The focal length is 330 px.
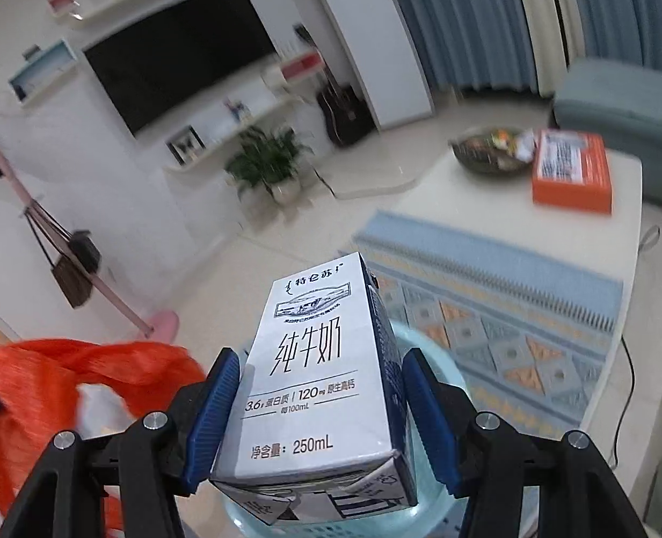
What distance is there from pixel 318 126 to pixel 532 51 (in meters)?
1.680

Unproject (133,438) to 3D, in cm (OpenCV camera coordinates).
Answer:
(-4.8, 4.1, 6.3)

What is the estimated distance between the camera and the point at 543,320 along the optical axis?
1.701 ft

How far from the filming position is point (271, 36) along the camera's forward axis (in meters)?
1.827

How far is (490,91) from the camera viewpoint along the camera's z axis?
2.235m

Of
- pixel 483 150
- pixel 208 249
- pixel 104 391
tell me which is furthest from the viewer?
pixel 208 249

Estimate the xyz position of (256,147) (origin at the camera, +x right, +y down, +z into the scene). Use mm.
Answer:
(-449, -739, 1880)

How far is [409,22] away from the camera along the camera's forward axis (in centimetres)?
190.5

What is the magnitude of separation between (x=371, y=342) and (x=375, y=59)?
96.54 inches

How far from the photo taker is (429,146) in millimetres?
1976

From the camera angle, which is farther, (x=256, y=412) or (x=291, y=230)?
(x=291, y=230)

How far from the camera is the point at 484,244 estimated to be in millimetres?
706

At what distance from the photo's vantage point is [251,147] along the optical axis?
6.228ft

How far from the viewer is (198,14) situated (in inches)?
55.09

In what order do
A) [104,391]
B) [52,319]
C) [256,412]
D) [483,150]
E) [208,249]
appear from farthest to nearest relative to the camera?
1. [208,249]
2. [52,319]
3. [483,150]
4. [104,391]
5. [256,412]

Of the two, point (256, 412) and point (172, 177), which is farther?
point (172, 177)

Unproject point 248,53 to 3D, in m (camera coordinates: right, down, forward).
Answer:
(-0.509, -1.355, 1.710)

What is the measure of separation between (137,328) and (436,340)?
1.835m

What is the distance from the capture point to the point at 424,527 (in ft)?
0.607

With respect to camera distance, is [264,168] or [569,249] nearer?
[569,249]

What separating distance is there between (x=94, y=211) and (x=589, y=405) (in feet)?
6.803

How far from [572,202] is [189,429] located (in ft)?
2.860

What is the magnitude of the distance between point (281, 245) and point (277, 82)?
3.598ft
